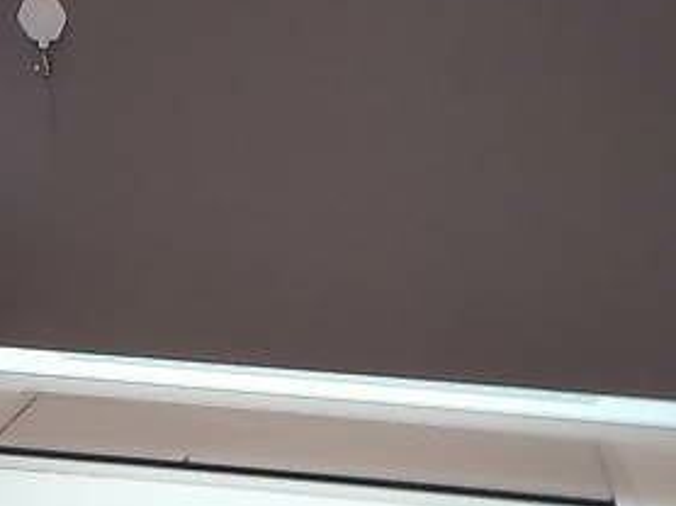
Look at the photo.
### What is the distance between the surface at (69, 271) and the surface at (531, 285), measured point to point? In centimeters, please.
31.5 cm

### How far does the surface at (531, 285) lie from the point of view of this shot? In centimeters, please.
73.3 cm

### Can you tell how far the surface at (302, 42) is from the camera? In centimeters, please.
70.6 cm

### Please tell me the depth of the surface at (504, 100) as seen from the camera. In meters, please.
0.704 m

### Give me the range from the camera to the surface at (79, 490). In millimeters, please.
612 mm

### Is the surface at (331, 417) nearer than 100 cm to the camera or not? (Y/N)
Y

